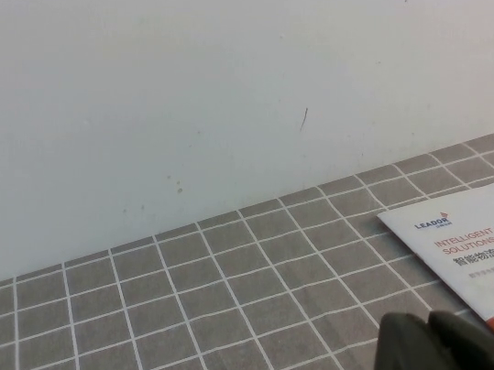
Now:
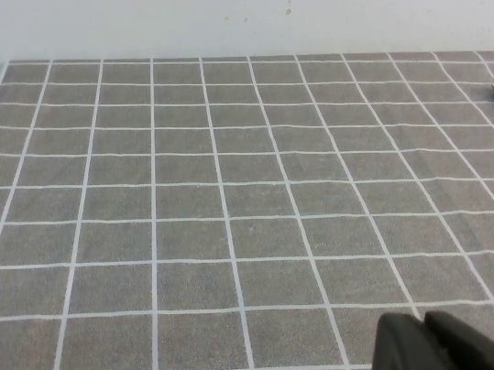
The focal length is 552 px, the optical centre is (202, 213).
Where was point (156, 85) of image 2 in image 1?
[72, 296]
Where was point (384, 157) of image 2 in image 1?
[297, 330]
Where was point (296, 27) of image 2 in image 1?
[190, 201]
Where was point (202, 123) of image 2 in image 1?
[123, 334]
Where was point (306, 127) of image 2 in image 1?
[221, 312]
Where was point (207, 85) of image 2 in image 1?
[121, 283]
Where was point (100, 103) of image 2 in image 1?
[20, 338]
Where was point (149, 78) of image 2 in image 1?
[64, 288]
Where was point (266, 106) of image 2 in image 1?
[180, 295]
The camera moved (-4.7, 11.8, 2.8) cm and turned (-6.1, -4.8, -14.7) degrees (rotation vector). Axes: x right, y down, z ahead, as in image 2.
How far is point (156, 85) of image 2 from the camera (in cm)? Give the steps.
Match in image 1: (72, 296)
Lens distortion: small
Corrected for the turn = (72, 296) rotated by (6.1, 4.8, 14.7) degrees = (111, 207)
Disparity in y = 207 - 85 = 122 px
Pixels from centre = 207 - 213 = -6 px
Depth = (focal length · move down - pixels from centre · move ahead) / disparity = (552 · 11.8 - (-6) · 2.8) / 122 = (6513.6 - (-16.8)) / 122 = 6530.4 / 122 = 53.5 cm
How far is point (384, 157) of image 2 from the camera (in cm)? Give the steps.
Match in image 1: (297, 330)
Lens distortion: small
Corrected for the turn = (297, 330) rotated by (6.1, 4.8, 14.7) degrees = (317, 298)
Disparity in y = 298 - 157 = 141 px
Pixels from centre = 298 - 213 = 85 px
Depth = (focal length · move down - pixels from centre · move ahead) / disparity = (552 · 11.8 - 85 · 2.8) / 141 = (6513.6 - 238) / 141 = 6275.6 / 141 = 44.5 cm
